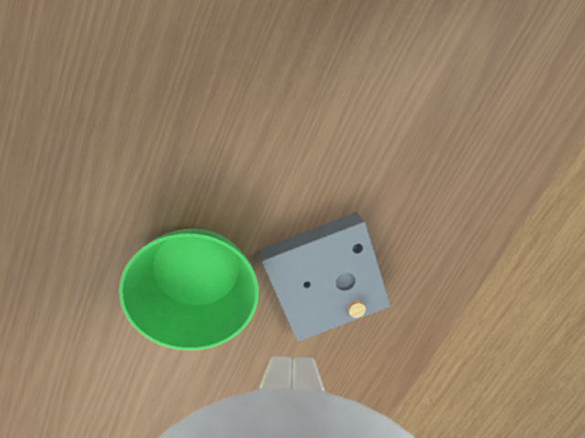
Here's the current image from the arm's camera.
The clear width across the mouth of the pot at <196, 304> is 97 mm.
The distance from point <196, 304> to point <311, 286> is 104 mm.
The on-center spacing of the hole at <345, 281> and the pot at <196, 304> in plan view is 127 mm.
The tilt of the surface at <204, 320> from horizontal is 70°.
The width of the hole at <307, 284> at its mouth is 7 mm.
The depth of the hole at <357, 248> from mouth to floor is 9 mm.
